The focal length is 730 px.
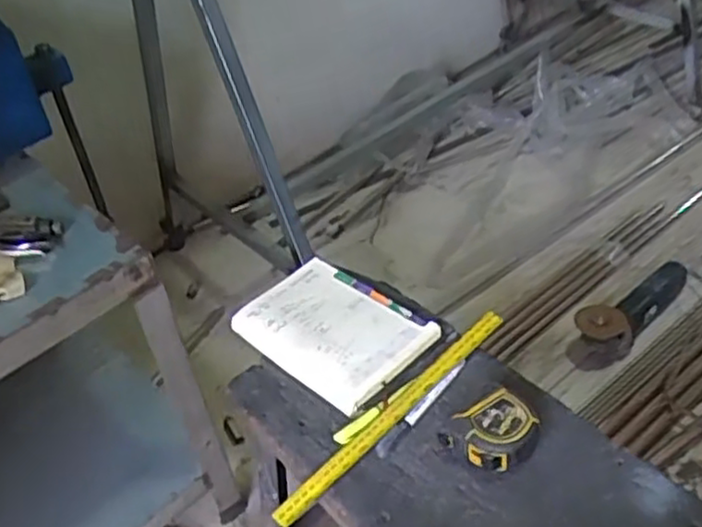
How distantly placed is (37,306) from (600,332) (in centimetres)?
86.1

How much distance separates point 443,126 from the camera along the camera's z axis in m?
1.682

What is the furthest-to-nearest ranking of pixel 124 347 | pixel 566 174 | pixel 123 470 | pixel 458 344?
pixel 566 174 > pixel 124 347 > pixel 123 470 > pixel 458 344

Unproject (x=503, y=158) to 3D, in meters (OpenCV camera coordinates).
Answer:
(0.349, -0.240, 1.659)

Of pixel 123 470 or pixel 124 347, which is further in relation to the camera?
pixel 124 347

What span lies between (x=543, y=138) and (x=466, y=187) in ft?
0.671

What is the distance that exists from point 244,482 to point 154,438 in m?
0.180

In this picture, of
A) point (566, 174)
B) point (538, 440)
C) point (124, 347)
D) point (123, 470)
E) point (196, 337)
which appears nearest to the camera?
point (538, 440)

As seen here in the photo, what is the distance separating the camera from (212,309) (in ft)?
4.890

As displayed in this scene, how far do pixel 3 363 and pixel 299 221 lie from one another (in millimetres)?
902

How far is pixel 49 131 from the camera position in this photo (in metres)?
0.918

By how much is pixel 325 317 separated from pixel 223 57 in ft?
1.449

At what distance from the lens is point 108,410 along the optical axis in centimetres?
116.4

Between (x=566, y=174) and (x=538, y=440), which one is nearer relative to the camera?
(x=538, y=440)

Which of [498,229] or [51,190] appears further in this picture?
[498,229]

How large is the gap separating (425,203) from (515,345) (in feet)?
1.467

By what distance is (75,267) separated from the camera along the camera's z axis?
2.575 ft

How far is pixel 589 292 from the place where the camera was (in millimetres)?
1362

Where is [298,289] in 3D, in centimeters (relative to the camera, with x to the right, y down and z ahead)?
(-6.5, 3.3, 89.7)

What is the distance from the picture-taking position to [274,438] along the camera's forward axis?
77.7cm

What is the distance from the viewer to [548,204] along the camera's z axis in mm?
1540

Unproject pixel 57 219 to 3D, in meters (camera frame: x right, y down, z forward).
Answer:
(-0.340, -0.051, 0.840)

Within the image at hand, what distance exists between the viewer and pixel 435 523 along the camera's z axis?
0.682m
